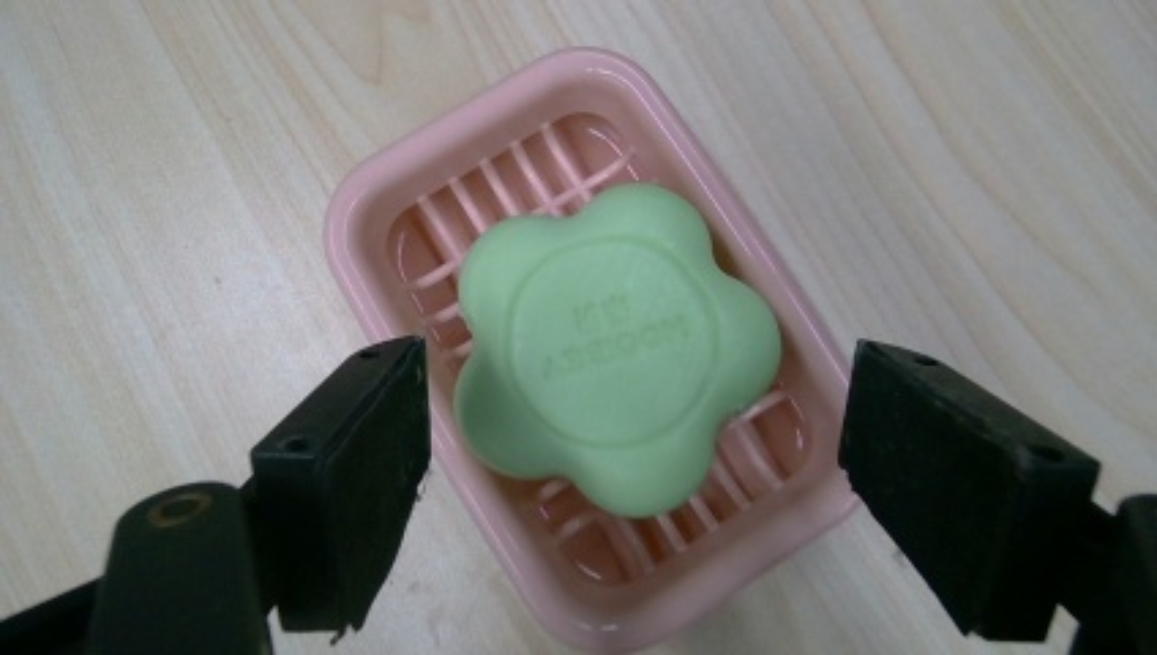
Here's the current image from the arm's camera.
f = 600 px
Is the green flower-shaped soap bar less than 9 centimeters wide from edge to edge?
A: No
B: Yes

B

Which direction in the image, down or up, should the green flower-shaped soap bar be moved toward the pink soap dish at (571, 129)?
A: down
B: up

B

